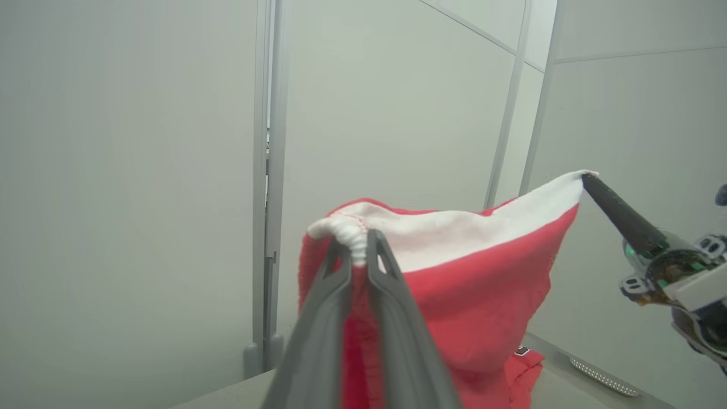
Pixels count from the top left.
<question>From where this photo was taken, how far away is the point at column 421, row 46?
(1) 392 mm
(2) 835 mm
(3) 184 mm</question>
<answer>2</answer>
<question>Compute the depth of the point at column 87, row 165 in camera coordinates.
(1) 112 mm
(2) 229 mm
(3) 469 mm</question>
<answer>3</answer>
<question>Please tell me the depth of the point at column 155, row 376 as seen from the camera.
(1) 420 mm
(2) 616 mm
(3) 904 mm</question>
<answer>2</answer>
